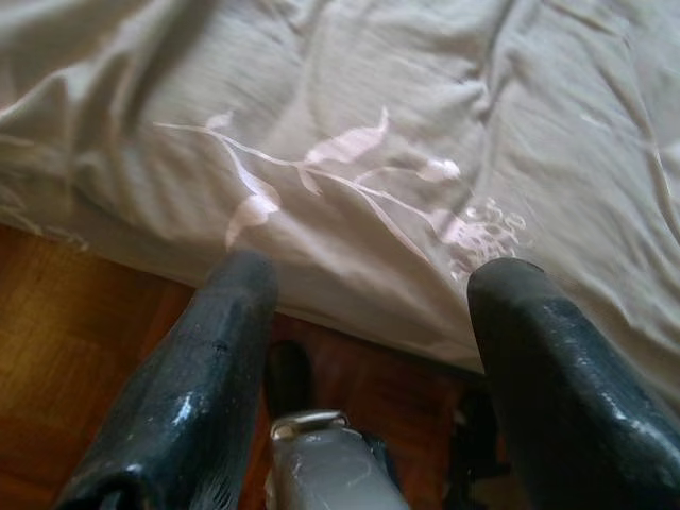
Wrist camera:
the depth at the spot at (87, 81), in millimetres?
260 mm
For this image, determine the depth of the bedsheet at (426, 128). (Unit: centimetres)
29.2 cm
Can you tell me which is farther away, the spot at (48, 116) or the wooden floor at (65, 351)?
the wooden floor at (65, 351)
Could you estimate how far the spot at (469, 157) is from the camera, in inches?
11.6 in
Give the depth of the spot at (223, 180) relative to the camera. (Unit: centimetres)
27.5 cm
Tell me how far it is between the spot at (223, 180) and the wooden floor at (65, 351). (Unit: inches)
21.6 in
